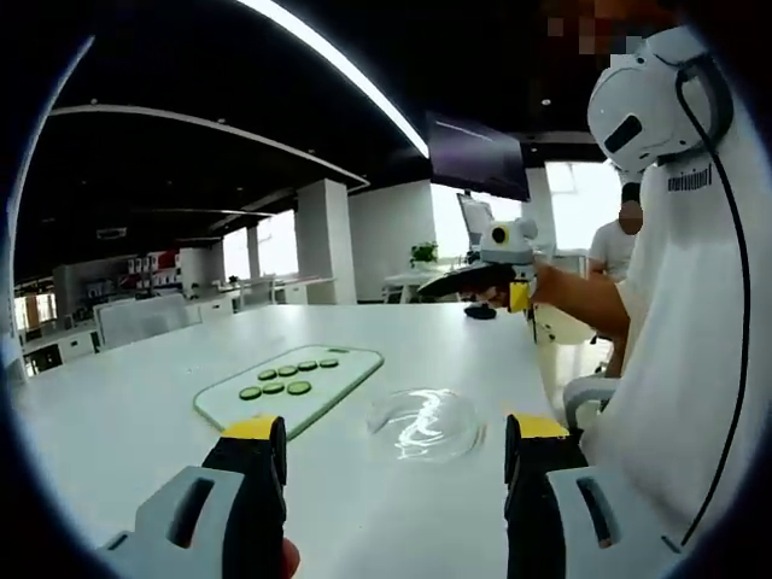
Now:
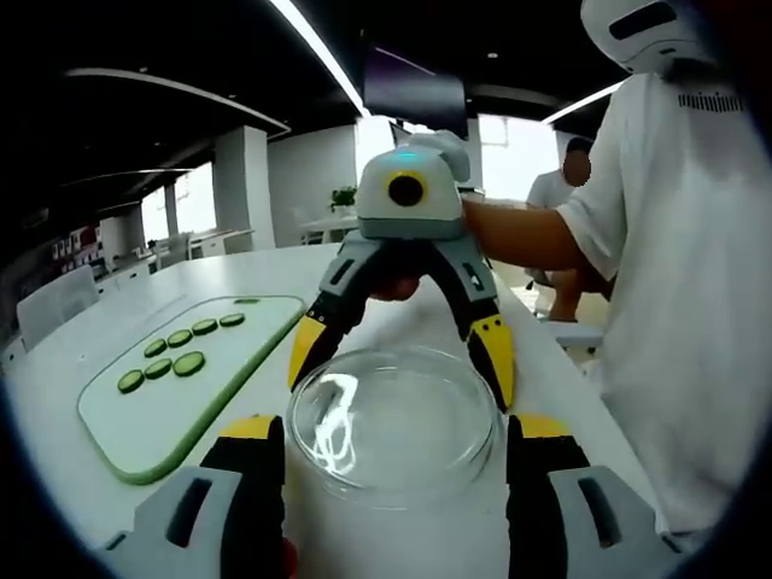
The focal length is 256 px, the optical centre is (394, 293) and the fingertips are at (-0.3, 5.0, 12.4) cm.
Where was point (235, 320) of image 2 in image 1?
[331, 363]
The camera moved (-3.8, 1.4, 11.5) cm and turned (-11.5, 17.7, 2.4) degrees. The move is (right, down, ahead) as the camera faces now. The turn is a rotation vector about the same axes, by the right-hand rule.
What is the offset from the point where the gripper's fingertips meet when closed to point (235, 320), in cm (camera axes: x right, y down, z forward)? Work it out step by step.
Same point in image 1: (331, 363)
Lens distortion: too large to triangulate
Depth by eye ≈ 23.9 cm
Right of the camera ≈ -17.2 cm
Down from the camera ≈ 2.9 cm
Offset = (right, down, depth) - fingertips = (-17.2, 2.9, 23.9) - (-0.3, 5.0, 12.4) = (-16.9, -2.1, 11.5) cm
Between the fingers? no
